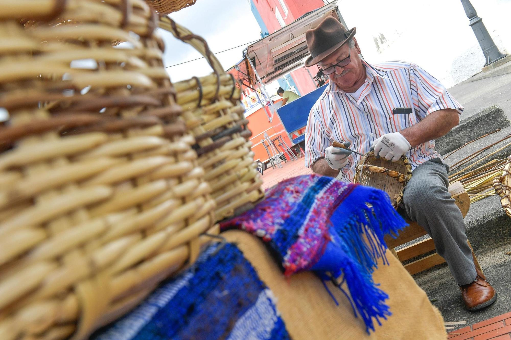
So how far away from us is the large wicker basket at (218,130) in this picture? A rough figure will do.
Answer: 3 feet
How far into the scene is the woven blue blanket at (204,304), counting from the camera?
[1] 10 feet
[2] 3 feet
[3] 18 feet
[4] 5 feet
Answer: 2
what's the real distance the brown fedora hat at (326,39) to the large wicker basket at (218,130)
[1] 7 feet
[2] 5 feet
Answer: 2
Of the gray trousers and the brown fedora hat, which lies nearer to the camera?
[1] the gray trousers
[2] the brown fedora hat
Answer: 1
